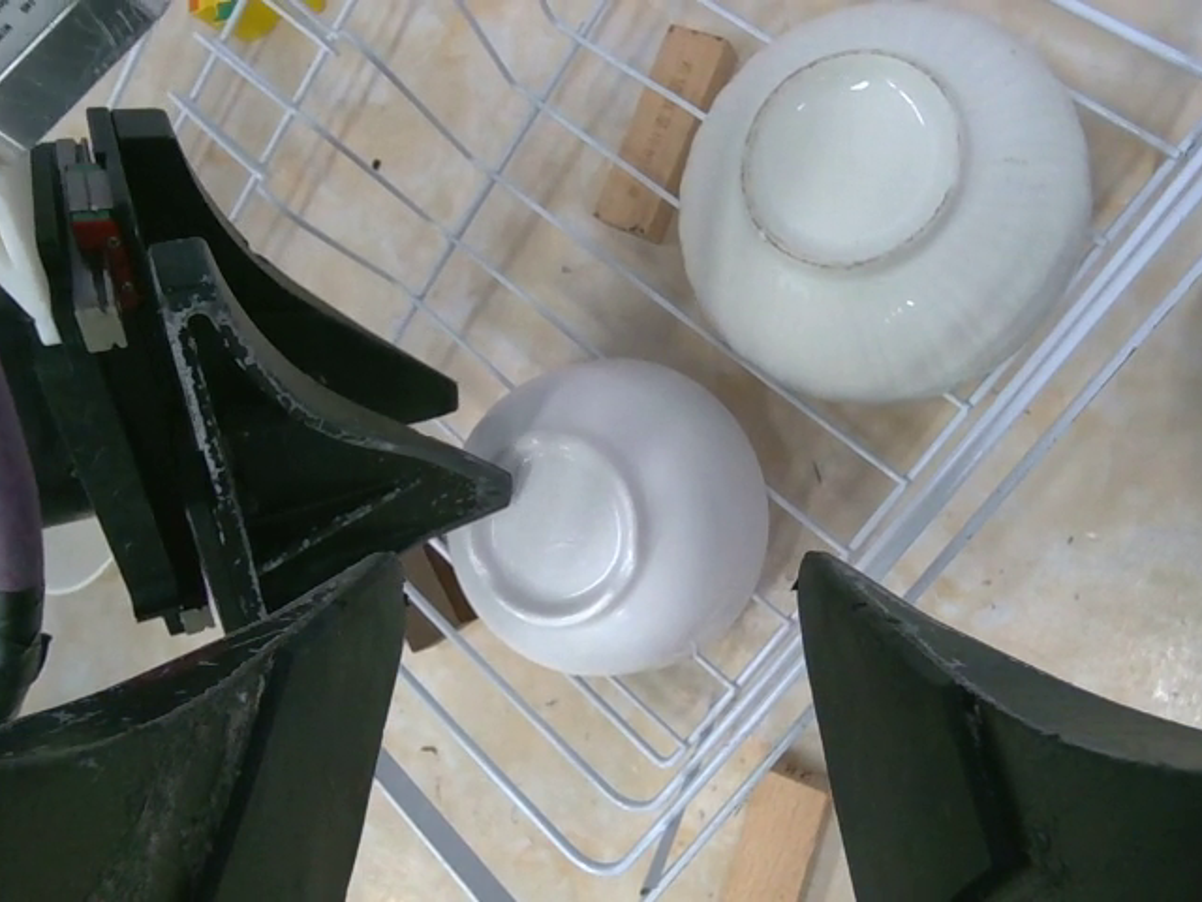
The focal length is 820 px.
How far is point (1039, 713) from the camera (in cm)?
7.8
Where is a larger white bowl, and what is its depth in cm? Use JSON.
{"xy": [889, 186], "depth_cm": 19.4}
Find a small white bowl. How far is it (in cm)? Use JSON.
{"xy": [607, 572], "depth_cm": 23.8}
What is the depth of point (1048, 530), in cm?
26.2
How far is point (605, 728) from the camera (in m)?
0.324
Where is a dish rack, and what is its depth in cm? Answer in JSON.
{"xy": [673, 722], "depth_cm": 31.3}
